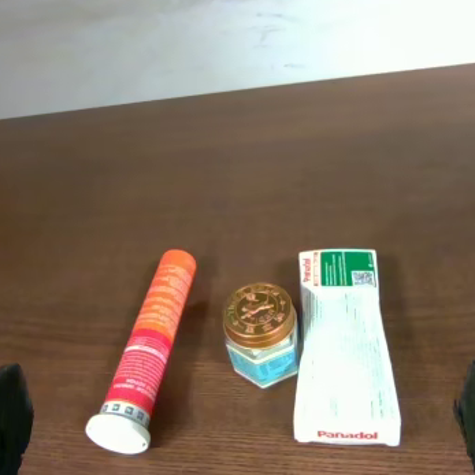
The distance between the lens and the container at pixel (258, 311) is 24 centimeters.
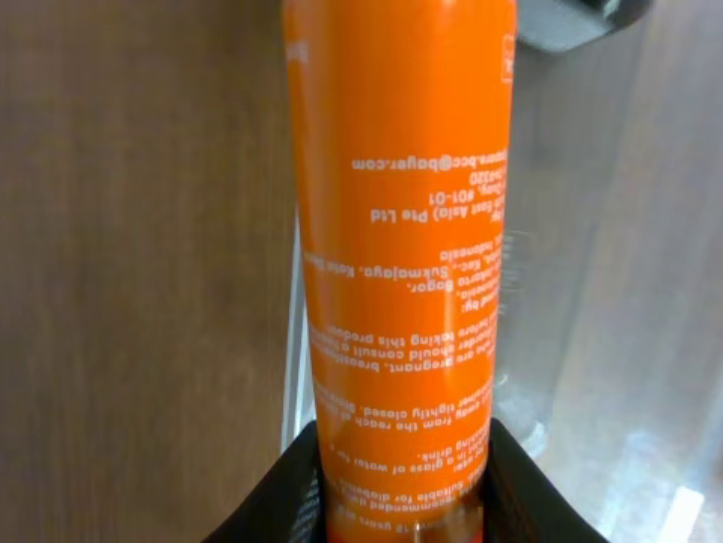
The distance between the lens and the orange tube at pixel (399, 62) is 5 centimeters.
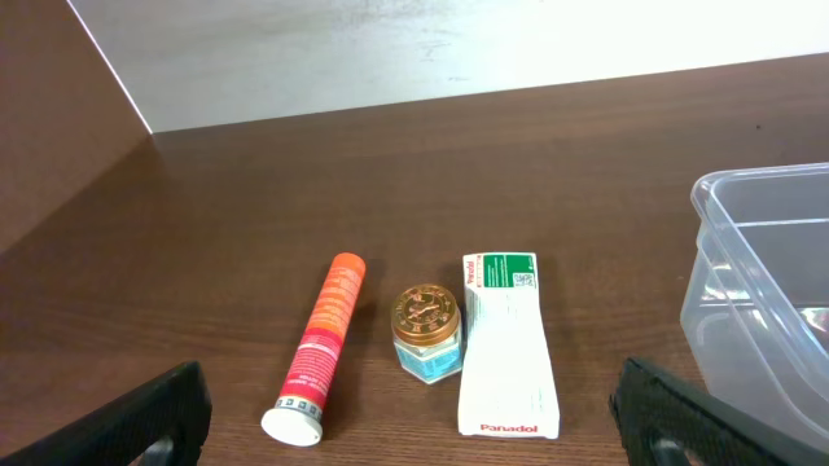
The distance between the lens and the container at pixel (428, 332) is 23 centimeters.
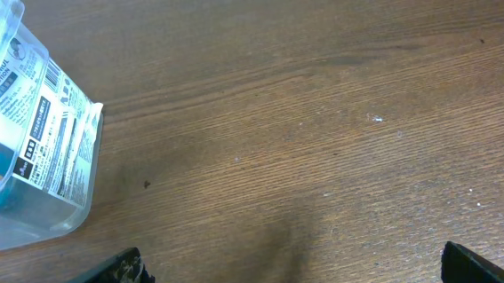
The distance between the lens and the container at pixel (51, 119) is 18 centimeters.
